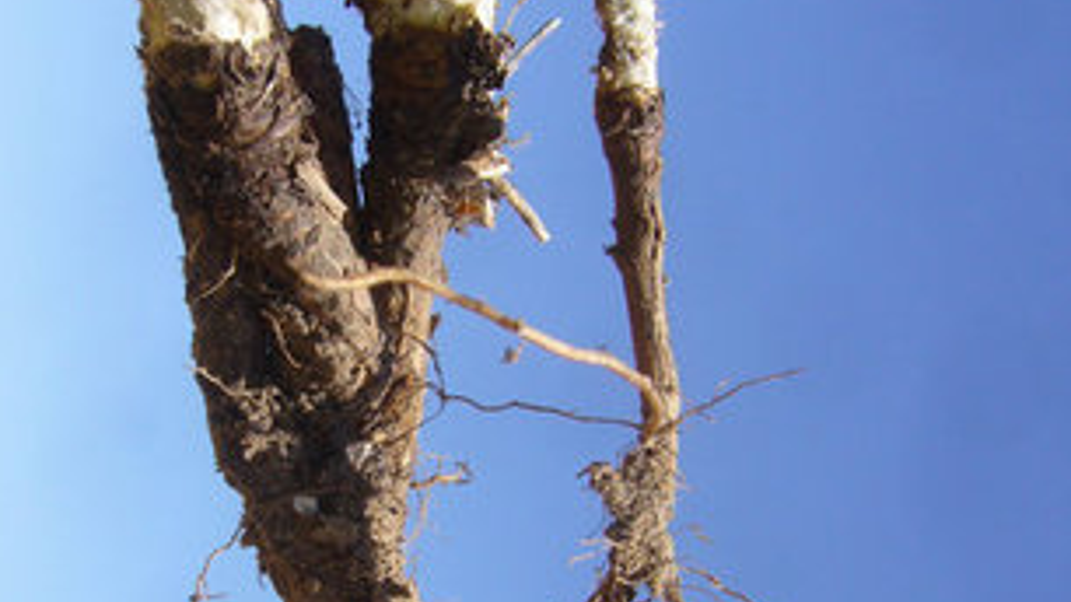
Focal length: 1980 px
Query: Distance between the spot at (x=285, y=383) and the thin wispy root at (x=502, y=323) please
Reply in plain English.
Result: Around 6.2 cm, point to point.
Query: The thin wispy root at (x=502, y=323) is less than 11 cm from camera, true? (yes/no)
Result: No.
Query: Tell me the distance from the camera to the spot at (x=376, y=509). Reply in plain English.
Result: Somewhere near 24.3 cm.
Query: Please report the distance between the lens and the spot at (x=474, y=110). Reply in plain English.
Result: Looks like 23.1 cm.
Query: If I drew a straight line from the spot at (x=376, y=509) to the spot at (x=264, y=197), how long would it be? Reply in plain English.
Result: It comes to 4.3 cm.
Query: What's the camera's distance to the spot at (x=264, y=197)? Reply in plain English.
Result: Somewhere near 22.1 cm.
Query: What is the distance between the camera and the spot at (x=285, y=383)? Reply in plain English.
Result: That's 23.8 cm.
